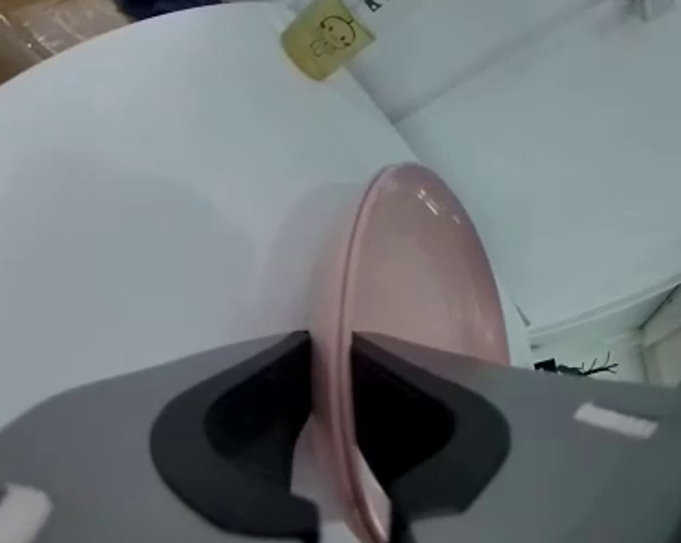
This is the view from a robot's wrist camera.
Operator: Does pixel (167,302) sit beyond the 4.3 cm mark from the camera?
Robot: yes
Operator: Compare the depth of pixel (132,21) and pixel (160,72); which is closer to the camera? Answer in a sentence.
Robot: Comparing pixel (132,21) with pixel (160,72), the nearer to the camera is pixel (160,72).
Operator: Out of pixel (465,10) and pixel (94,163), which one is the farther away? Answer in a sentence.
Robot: Measured from the camera, the farther of pixel (465,10) and pixel (94,163) is pixel (465,10).
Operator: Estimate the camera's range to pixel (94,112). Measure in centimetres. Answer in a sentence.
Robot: Looking through the camera, pixel (94,112) is about 8.1 cm away.
